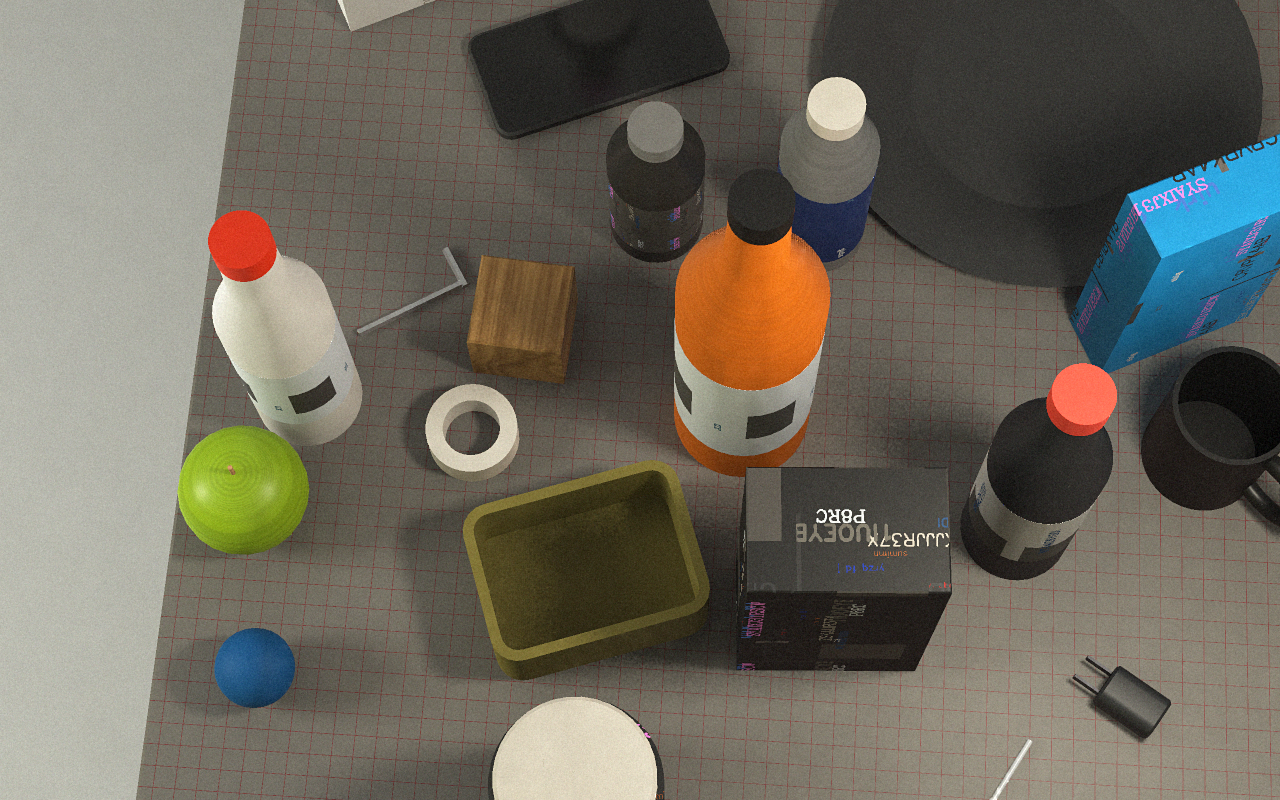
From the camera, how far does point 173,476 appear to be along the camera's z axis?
84.31 inches

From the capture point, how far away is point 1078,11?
140.2 cm

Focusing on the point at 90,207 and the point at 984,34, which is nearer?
the point at 984,34

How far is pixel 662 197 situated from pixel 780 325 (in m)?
0.177

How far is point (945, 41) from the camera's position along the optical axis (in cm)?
139.7

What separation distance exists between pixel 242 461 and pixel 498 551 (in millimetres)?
150

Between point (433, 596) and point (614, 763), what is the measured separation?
0.662 ft

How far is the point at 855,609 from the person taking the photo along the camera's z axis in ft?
3.757

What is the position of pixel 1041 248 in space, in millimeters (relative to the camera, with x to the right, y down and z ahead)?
(229, -87, 1345)

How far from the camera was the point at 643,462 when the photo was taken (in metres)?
1.268

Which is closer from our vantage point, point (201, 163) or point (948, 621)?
point (948, 621)

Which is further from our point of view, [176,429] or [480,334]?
[176,429]

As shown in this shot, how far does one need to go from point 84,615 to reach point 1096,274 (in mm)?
1146

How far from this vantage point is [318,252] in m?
1.362

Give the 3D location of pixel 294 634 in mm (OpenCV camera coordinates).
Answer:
(-189, 129, 1291)

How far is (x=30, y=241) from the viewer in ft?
7.272

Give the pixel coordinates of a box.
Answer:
[841,567]

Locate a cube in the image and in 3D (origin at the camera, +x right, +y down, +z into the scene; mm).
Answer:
(522, 319), at (-64, -44, 1292)

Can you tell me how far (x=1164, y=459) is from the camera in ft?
4.183
